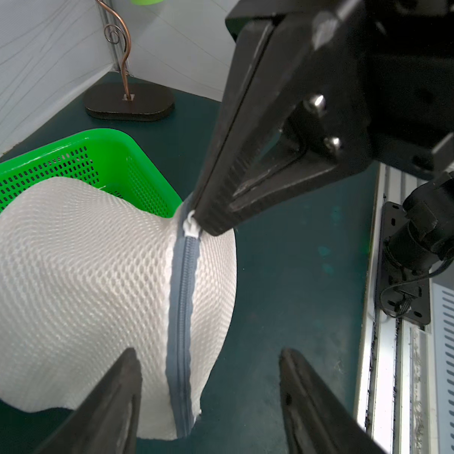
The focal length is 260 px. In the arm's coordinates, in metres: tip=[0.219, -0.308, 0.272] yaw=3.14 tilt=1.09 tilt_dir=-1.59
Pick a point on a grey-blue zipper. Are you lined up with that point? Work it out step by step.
Grey-blue zipper: pixel (184, 314)
Where the gripper would land if it went straight down: (209, 372)
Offset right in the picture ≈ -0.010 m
Offset up in the picture ≈ 0.015 m
Picture right, in the arm's axes = (cos(yaw), sin(yaw)) = (cos(3.14), sin(3.14)) = (-1.000, 0.002)
Picture up, in the arm's axes = (-sin(yaw), cos(yaw)) = (-0.002, -1.000)
Move = offset right * picture right + offset up * picture up = -0.010 * (-1.000, 0.002) + 0.015 * (-0.002, -1.000) = (0.010, -0.015) m
Goal = tip + move = (0.219, -0.308) + (0.010, -0.015) = (0.229, -0.323) m
Length of the move = sqrt(0.010^2 + (-0.015)^2) = 0.018 m
Lined up (within 0.02 m)? 0.018 < 0.02, so yes
